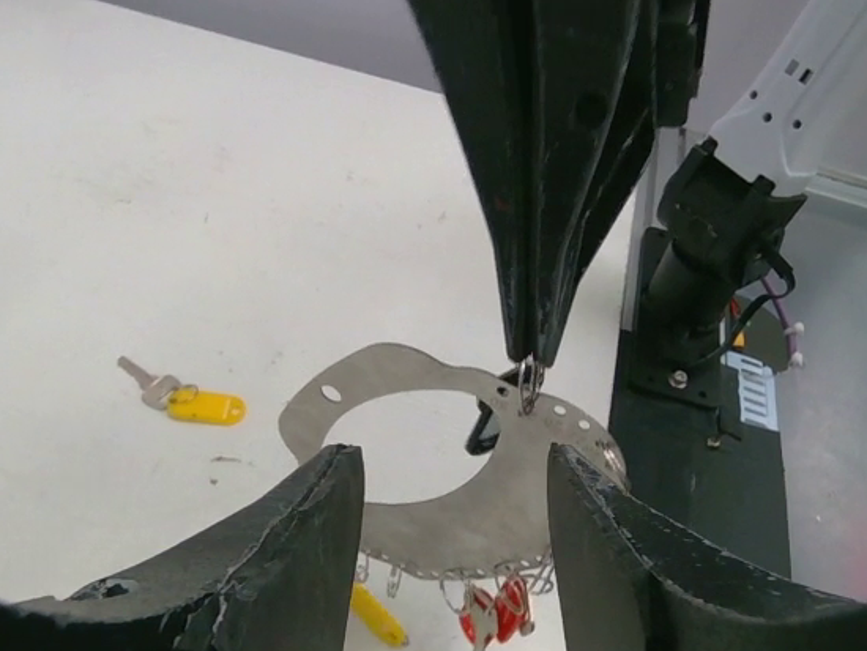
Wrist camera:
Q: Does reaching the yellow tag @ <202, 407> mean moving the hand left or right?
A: left
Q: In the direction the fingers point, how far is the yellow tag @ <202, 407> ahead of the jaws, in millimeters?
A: 182 mm
